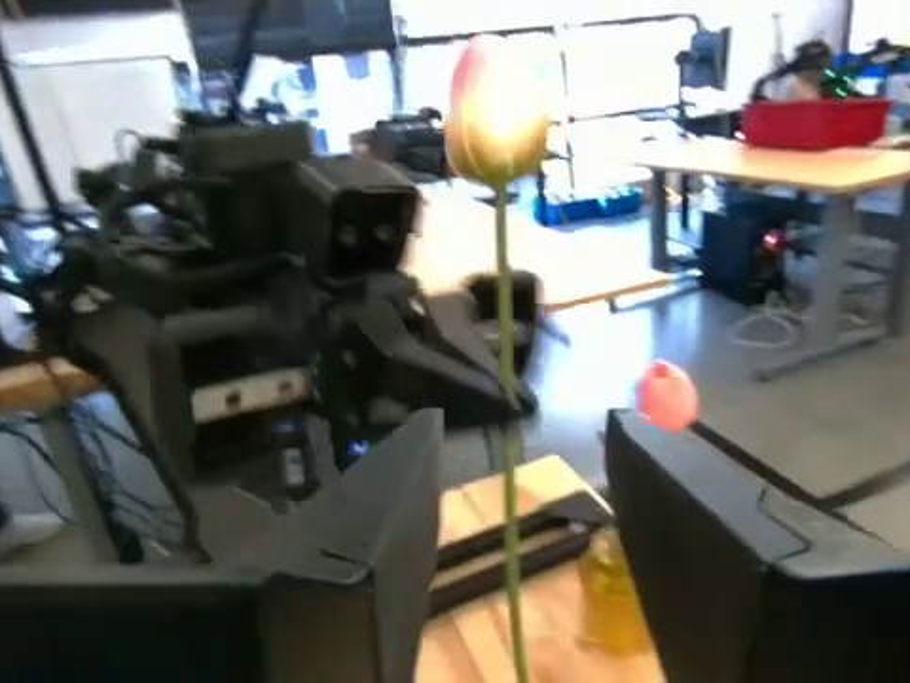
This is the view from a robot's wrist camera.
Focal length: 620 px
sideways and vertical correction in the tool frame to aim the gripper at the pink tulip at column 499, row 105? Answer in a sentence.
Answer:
The sideways and vertical offset from the gripper's axis to the pink tulip at column 499, row 105 is 5 millimetres to the left and 55 millimetres up.
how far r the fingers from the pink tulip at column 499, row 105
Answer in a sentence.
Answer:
The separation between the fingertips and the pink tulip at column 499, row 105 measures 124 millimetres.
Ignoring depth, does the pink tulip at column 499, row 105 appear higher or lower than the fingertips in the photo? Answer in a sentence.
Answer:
In the photo, the pink tulip at column 499, row 105 appears higher than the fingertips.
